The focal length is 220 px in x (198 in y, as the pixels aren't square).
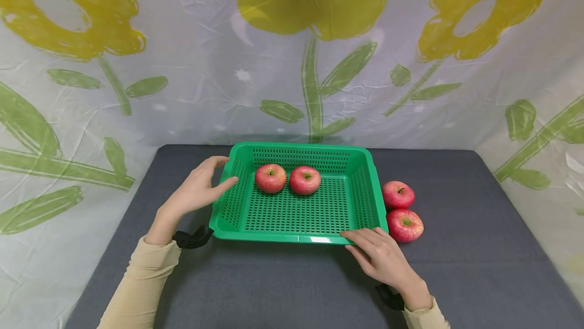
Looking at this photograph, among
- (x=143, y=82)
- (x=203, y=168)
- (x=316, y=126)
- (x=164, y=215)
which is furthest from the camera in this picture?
(x=316, y=126)

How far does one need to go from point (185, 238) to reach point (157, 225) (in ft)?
0.165

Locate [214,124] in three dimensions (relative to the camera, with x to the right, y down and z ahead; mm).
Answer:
(-217, -117, 582)

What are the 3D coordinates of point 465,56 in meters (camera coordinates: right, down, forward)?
(0.323, -0.231, 0.422)

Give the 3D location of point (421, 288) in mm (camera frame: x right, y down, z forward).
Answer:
(202, 221, 356)

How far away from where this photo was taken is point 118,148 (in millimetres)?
515

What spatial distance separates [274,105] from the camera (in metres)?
0.497

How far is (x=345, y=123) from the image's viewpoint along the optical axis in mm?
583

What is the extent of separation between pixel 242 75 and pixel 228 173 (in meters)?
0.237

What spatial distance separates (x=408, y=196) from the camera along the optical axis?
51.7 cm

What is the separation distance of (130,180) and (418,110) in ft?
2.464

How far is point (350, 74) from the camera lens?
17.78 inches

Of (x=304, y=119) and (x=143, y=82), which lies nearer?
(x=143, y=82)

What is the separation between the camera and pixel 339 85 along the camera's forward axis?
0.477 m

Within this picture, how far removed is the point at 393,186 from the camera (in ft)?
1.763

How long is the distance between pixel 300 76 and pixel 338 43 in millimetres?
92

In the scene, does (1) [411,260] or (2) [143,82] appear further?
(1) [411,260]

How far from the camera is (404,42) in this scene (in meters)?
0.392

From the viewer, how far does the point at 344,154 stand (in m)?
0.571

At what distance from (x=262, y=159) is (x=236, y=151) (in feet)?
0.239

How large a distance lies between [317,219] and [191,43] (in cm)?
46.8

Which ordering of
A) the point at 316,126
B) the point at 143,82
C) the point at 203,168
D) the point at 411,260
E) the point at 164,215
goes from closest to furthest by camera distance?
the point at 164,215 → the point at 203,168 → the point at 143,82 → the point at 411,260 → the point at 316,126

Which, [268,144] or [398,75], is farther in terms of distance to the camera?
[268,144]
